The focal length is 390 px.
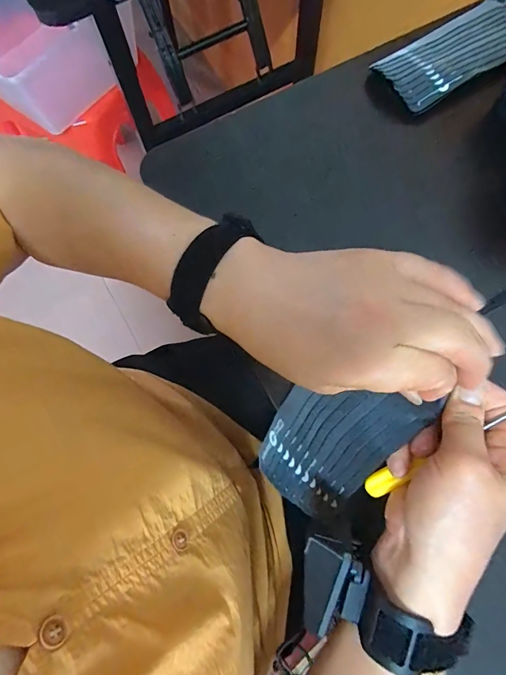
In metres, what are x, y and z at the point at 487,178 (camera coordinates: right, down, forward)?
(0.263, -0.178, 0.422)

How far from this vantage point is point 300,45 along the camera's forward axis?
0.703 m

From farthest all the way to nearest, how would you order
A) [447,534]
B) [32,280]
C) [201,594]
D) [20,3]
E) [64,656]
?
1. [20,3]
2. [32,280]
3. [201,594]
4. [447,534]
5. [64,656]

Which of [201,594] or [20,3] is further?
[20,3]

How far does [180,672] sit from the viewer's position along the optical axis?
20.5 cm

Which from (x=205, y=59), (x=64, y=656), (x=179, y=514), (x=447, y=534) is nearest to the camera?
(x=64, y=656)

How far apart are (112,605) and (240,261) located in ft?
0.647

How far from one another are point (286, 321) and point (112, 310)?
0.316 m

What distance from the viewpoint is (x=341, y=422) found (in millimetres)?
280

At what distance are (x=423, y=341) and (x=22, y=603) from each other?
8.79 inches

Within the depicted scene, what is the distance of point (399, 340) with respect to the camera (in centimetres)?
18.1

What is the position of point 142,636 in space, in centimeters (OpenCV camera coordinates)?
(-5.6, 15.2, 19.9)

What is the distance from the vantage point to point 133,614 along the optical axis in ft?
0.677

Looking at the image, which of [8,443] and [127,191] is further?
[127,191]

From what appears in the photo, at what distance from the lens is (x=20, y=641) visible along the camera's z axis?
174 mm

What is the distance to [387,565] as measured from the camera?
9.26 inches

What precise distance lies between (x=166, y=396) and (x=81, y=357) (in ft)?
0.418

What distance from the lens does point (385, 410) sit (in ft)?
0.861

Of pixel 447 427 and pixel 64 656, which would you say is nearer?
pixel 64 656

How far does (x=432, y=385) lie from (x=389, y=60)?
39.8 cm

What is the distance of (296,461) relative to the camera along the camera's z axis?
0.323 m

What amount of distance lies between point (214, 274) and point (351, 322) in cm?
8.2

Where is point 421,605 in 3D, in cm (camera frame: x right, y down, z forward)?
(9.3, 14.7, 20.9)
